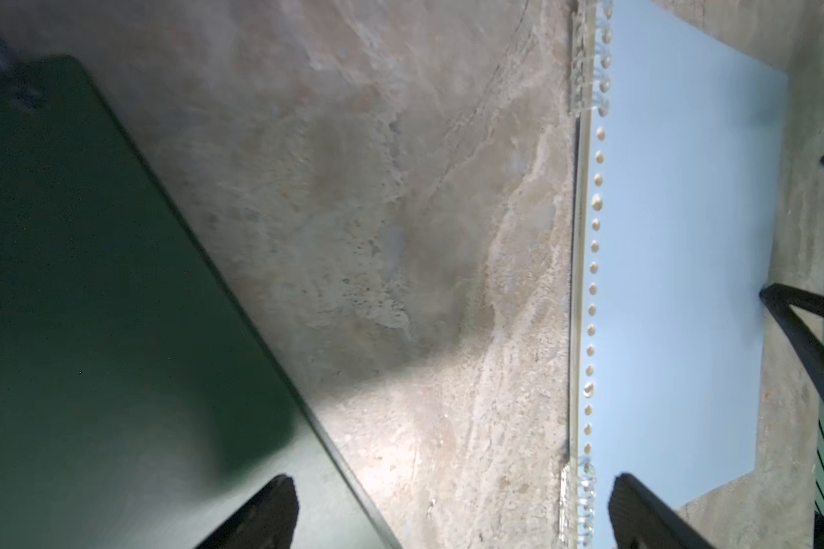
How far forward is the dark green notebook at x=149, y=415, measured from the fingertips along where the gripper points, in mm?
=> 11 mm
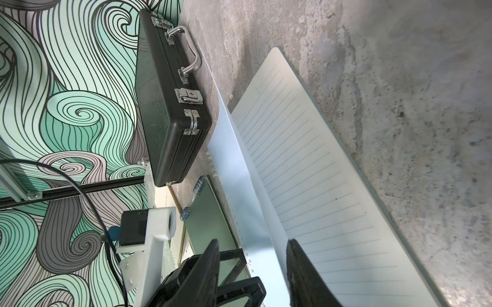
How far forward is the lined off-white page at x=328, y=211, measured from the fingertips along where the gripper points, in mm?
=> 51 mm
